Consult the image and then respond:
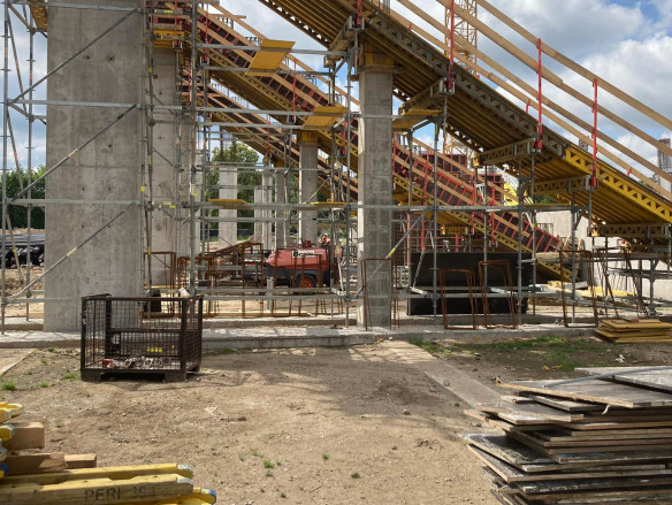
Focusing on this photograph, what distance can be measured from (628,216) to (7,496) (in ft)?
54.4

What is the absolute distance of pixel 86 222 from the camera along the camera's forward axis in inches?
542

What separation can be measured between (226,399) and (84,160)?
288 inches

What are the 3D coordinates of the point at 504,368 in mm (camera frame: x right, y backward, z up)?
(3008, -11487, -2070)

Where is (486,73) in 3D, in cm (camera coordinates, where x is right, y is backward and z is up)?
(349, -1479, 417)

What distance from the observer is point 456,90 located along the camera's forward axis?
15144 millimetres

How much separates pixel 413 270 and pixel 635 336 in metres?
6.04

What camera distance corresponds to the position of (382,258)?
589 inches

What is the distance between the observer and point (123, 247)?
13.9 meters

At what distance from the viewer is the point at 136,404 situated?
8.67 m

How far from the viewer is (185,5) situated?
73.9 ft

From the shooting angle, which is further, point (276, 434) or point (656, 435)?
point (276, 434)

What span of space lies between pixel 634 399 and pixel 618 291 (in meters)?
23.9

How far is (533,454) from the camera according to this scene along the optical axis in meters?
4.86

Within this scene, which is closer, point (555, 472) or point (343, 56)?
point (555, 472)

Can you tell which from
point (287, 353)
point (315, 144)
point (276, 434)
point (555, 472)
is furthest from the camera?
point (315, 144)

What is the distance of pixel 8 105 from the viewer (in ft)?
44.4

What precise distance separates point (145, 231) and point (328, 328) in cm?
524

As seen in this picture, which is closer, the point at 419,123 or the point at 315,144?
the point at 419,123

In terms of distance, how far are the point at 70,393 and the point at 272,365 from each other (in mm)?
3462

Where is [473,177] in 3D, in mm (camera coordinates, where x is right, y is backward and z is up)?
(4723, -21956, 2570)

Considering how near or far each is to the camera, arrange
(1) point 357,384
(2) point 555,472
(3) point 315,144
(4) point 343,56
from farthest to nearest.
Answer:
1. (3) point 315,144
2. (4) point 343,56
3. (1) point 357,384
4. (2) point 555,472

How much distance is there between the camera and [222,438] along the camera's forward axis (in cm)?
721
